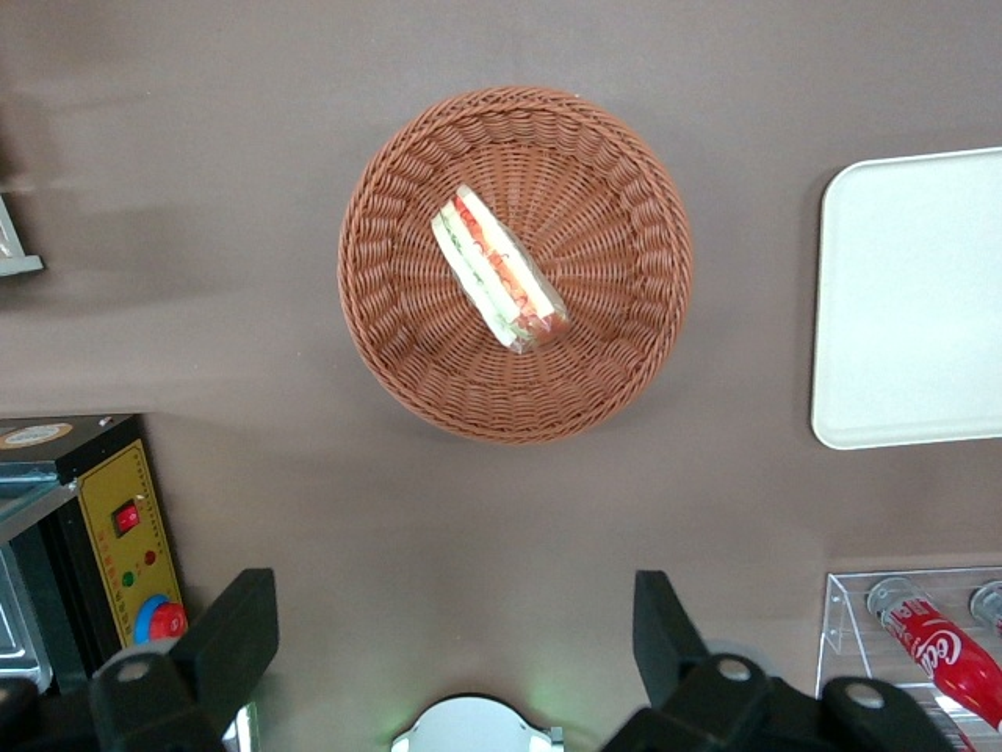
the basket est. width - 28.9 centimetres
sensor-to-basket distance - 51.5 centimetres
